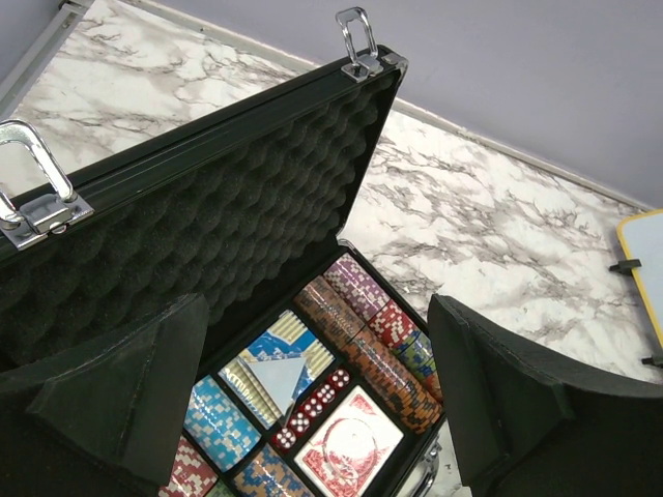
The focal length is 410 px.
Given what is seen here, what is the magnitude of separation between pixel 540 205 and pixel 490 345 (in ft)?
2.161

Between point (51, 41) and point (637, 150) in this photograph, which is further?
point (637, 150)

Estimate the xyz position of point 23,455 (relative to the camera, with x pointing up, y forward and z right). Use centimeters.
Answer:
(-3.1, 6.1, -4.8)

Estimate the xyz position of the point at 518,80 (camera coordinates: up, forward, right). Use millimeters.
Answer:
(263, 610, 278)

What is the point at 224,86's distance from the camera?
0.531 m

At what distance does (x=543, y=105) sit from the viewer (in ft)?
2.111

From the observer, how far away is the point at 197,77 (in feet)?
1.712

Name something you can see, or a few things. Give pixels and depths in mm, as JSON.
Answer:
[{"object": "tray", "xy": [321, 383], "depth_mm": 383}, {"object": "red deck", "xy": [347, 445], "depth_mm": 363}, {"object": "blue deck", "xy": [294, 334], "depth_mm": 387}]

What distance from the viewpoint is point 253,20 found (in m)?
0.582

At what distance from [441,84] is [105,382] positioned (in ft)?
2.168

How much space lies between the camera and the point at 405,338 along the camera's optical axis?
41.1 centimetres

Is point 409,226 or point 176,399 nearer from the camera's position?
point 176,399

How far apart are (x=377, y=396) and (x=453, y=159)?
0.403 m

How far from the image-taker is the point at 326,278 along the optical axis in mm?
421

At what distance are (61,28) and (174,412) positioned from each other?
22.54 inches

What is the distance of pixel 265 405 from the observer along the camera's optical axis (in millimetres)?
349

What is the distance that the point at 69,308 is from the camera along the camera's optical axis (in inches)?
7.95

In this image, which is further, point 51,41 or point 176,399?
point 51,41
